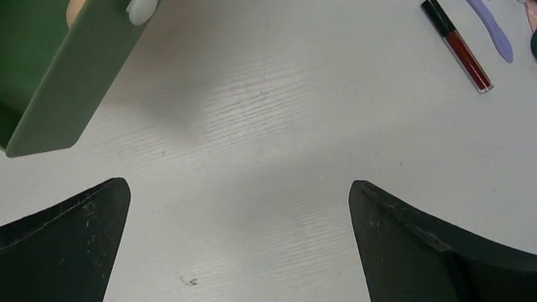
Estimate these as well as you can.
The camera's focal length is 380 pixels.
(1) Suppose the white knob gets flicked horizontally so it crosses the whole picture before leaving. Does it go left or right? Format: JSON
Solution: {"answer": "right"}
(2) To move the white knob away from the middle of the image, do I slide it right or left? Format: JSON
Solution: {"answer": "left"}
